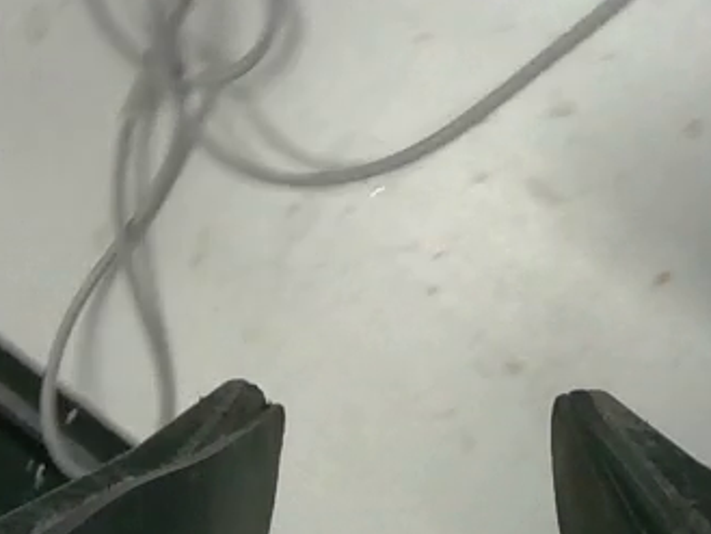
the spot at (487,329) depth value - 0.282 m
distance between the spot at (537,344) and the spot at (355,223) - 0.067 m
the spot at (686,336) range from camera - 0.261 m
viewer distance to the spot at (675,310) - 0.261 m
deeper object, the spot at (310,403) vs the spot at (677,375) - the spot at (310,403)
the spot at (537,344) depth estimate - 0.277 m
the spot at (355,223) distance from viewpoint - 0.291 m
